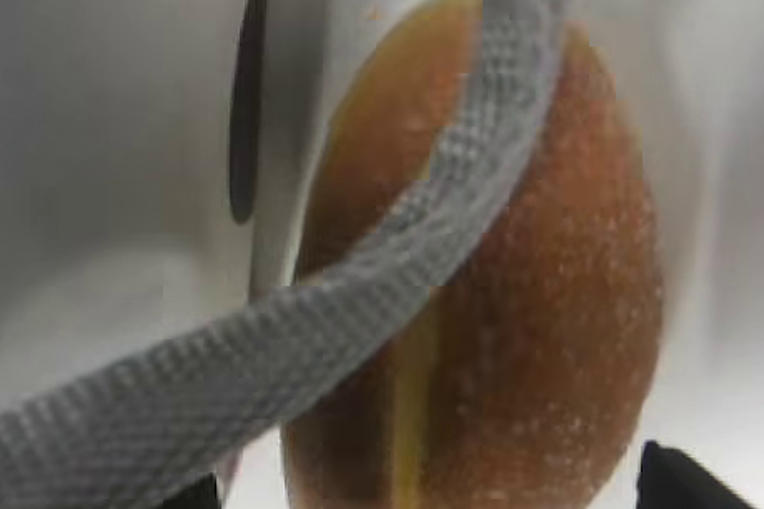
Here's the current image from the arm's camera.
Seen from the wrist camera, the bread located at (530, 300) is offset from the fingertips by 18 millimeters right.
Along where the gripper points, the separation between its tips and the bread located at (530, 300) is 24 millimeters.
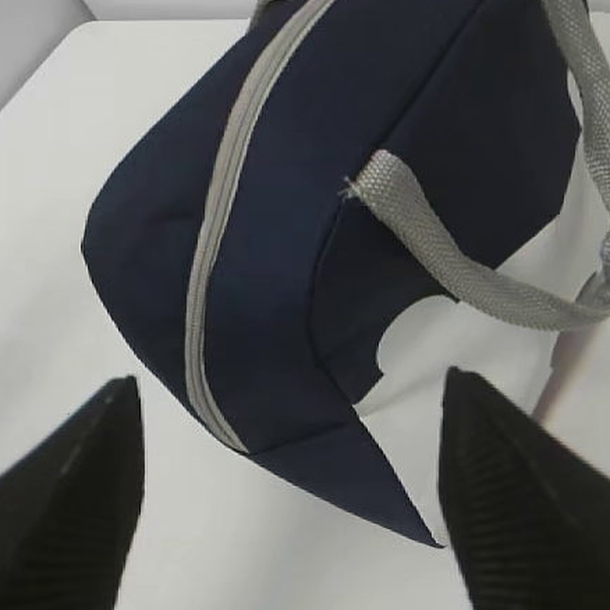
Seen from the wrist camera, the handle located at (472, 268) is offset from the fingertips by 66 millimeters right.
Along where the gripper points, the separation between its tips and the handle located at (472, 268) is 116 millimeters.
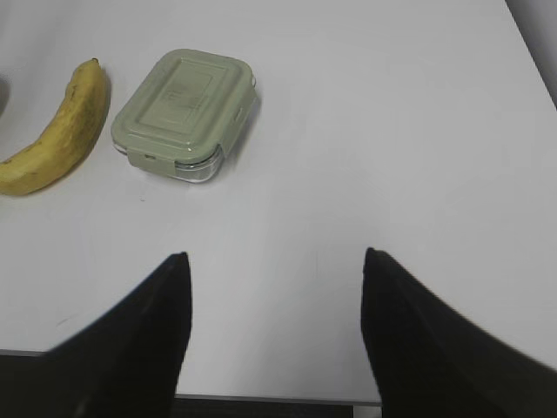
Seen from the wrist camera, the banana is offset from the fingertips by 200 millimeters left.
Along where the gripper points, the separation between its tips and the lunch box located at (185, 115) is 288 millimeters.
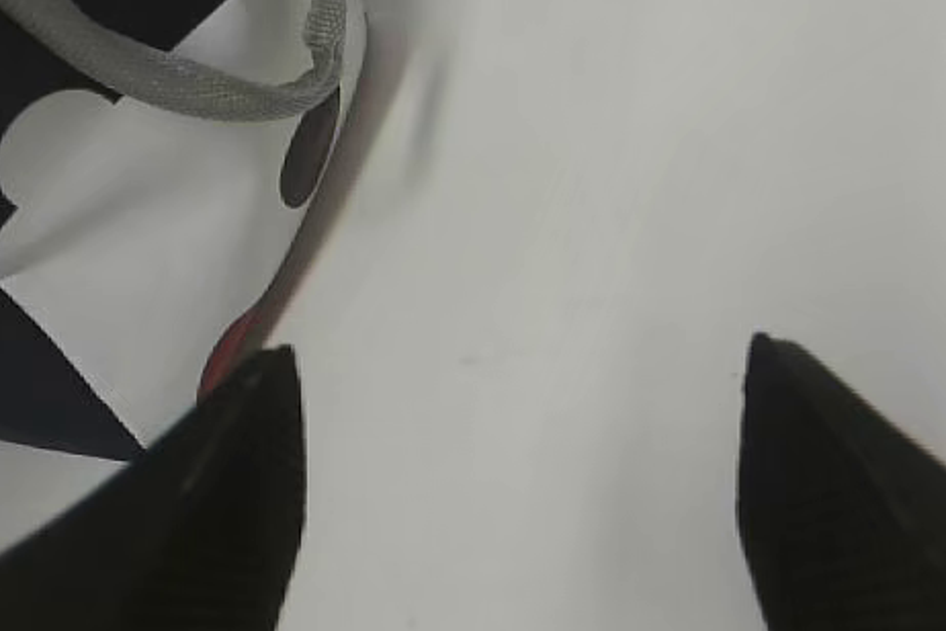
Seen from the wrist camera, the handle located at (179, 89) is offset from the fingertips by 100 millimeters left.
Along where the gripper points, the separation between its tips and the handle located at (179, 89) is 196 millimeters.
